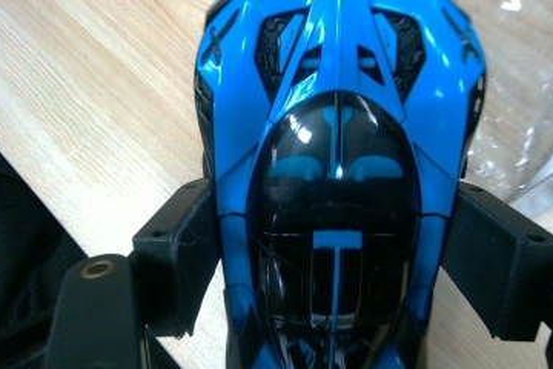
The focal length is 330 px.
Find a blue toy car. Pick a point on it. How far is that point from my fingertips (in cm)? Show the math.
Where the fingertips would meet: at (320, 210), depth ≈ 11.2 cm
Blue toy car: at (341, 80), depth ≈ 6.9 cm
Ahead = object depth - fingertip depth = 6.9 - 11.2 = -4.3 cm
Right of the fingertips ≈ 0.1 cm
Down from the fingertips ≈ -3.0 cm
Total distance = √(ahead² + right² + down²) = √((-4.3)² + 0.1² + (-3.0)²) = 5.2 cm
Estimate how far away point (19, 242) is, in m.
0.220
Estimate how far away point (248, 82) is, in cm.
7.1
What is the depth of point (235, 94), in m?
0.071
